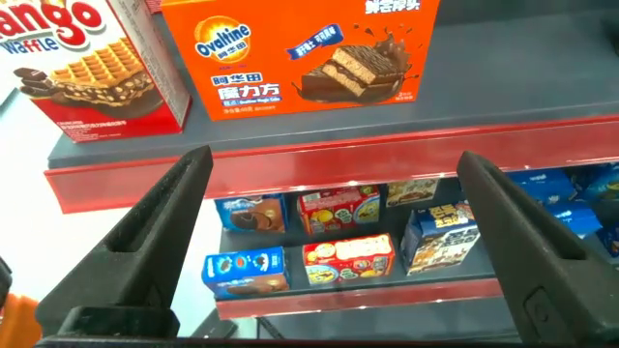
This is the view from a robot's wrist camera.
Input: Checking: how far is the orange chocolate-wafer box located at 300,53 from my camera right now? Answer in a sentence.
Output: Seen from the camera, the orange chocolate-wafer box located at 300,53 lies at a depth of 223 millimetres.
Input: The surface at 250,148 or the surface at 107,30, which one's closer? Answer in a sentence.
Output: In the depth comparison of the surface at 107,30 and the surface at 250,148, the closer one is the surface at 107,30.
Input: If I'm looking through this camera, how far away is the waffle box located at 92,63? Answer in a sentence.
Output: The estimated depth of the waffle box located at 92,63 from the camera is 207 millimetres.
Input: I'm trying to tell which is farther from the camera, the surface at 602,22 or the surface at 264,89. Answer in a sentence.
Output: In terms of distance to the camera, between the surface at 602,22 and the surface at 264,89 the larger belongs to the surface at 602,22.
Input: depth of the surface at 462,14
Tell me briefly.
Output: The surface at 462,14 is at a depth of 367 millimetres.
